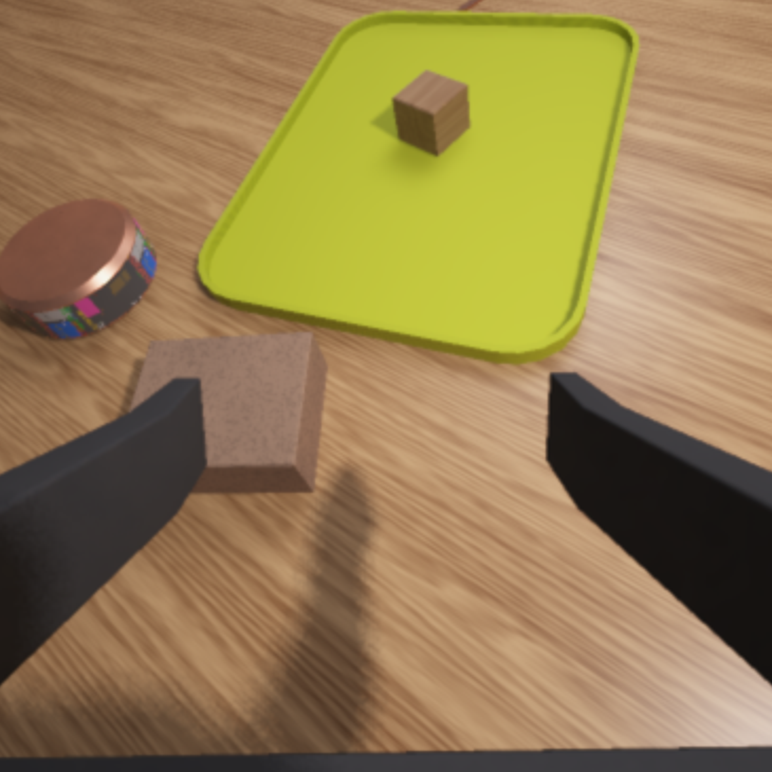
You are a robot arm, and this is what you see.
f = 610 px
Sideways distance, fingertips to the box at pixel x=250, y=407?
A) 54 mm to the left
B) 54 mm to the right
A
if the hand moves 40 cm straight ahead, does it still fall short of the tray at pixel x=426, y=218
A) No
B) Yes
A
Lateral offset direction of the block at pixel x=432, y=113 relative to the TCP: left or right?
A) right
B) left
A
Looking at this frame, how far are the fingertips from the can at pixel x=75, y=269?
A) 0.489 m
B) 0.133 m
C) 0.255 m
C
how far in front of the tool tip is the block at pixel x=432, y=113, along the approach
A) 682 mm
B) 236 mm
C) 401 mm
B
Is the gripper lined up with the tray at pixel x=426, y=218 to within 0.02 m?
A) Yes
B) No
B
